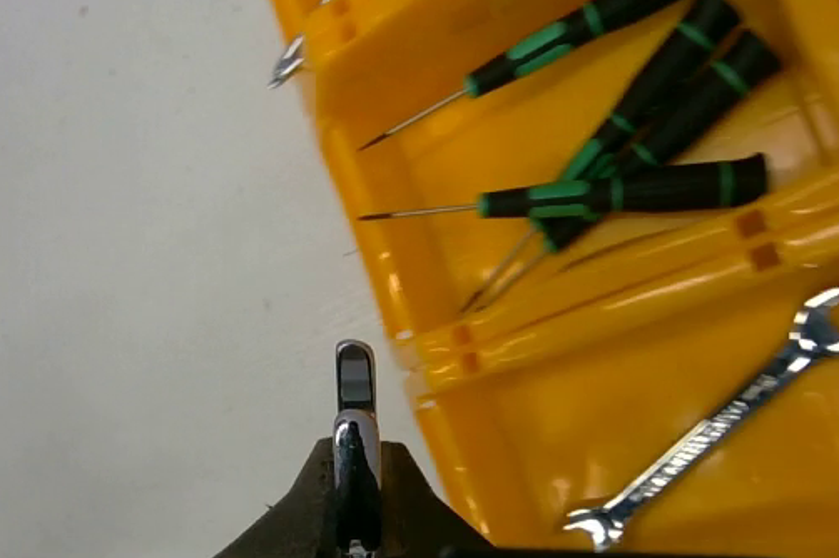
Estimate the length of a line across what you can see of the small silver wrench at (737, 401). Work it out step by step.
Actual span: about 12.1 cm
Edge pixels: (576, 530), (834, 324)
Apparent span = sqrt((834 - 576)^2 + (530 - 324)^2) = 330 px
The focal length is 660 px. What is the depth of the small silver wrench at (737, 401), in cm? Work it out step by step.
Distance from the camera = focal length * actual span / apparent span = 660 * 12.1 / 330 = 24.2 cm
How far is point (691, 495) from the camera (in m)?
0.253
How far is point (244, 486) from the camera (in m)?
0.388
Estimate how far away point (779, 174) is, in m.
0.223
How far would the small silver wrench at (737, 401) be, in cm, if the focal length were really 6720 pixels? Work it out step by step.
Distance from the camera = focal length * actual span / apparent span = 6720 * 12.1 / 330 = 246.4 cm
